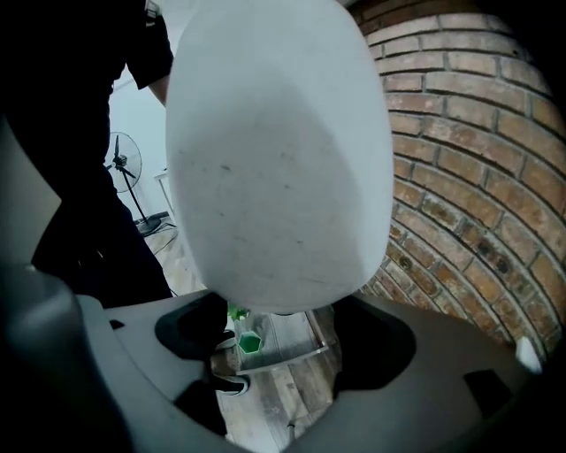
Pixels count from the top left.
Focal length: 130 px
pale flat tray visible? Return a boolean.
true

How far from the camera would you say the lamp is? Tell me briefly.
The camera can't see the lamp from here.

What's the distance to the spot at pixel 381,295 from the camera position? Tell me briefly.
41.2 cm or so.

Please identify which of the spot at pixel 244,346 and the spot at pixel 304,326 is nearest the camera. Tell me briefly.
The spot at pixel 244,346, by the look of it.

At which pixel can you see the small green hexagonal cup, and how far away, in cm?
250,343, 35.8 cm

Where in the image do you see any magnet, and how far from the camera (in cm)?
I can't spot any magnet.

